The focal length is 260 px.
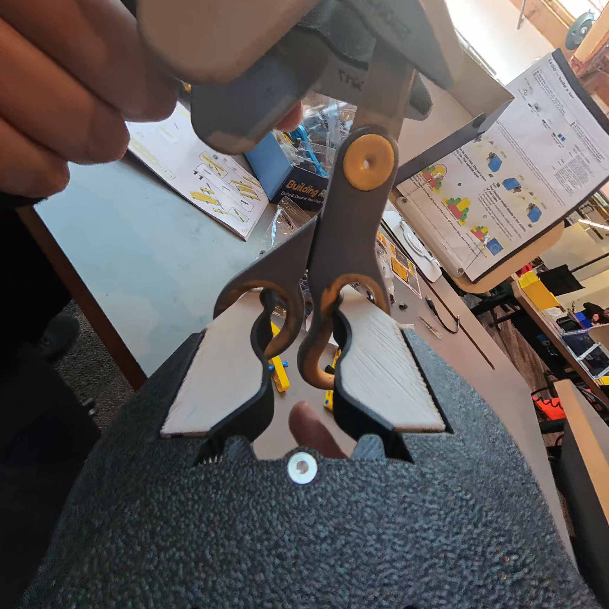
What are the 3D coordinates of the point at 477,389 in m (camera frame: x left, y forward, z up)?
(-0.313, 0.462, -0.153)

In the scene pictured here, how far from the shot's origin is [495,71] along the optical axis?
15.193 ft

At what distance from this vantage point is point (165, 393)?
7.1 centimetres

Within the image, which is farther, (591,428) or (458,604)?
(591,428)

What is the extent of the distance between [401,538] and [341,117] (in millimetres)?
473

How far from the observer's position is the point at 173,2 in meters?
0.053

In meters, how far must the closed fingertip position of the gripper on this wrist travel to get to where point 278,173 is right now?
0.231

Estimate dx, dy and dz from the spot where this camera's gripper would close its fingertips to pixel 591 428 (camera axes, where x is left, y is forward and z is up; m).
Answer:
(-0.560, 0.346, -0.257)

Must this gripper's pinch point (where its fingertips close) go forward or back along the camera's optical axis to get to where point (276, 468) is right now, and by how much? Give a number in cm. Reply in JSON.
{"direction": "back", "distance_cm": 10.1}

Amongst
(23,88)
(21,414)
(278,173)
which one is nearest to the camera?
(23,88)

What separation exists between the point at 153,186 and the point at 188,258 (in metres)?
0.081

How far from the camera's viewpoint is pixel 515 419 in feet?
1.645

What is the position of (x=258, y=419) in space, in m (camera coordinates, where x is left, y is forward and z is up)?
(0.013, 0.071, -0.032)

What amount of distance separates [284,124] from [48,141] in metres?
0.075

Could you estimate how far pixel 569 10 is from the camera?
3835mm

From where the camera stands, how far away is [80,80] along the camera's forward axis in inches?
2.86

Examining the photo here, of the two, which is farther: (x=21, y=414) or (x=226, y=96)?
(x=21, y=414)

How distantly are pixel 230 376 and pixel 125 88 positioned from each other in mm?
91

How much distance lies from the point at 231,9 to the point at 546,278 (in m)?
3.777

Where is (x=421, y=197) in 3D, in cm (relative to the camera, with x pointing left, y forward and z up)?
(-24.8, 54.4, 22.8)

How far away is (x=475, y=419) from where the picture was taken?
65 mm

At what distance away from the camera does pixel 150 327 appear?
169 millimetres

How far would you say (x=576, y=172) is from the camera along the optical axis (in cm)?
52.7

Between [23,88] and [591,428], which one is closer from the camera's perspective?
[23,88]

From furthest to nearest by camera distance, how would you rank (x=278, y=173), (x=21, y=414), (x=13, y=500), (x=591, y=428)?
(x=591, y=428) > (x=278, y=173) > (x=21, y=414) > (x=13, y=500)

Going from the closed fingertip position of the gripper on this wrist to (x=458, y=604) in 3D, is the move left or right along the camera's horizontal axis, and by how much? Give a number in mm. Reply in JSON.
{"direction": "right", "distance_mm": 23}

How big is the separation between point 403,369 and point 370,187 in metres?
0.064
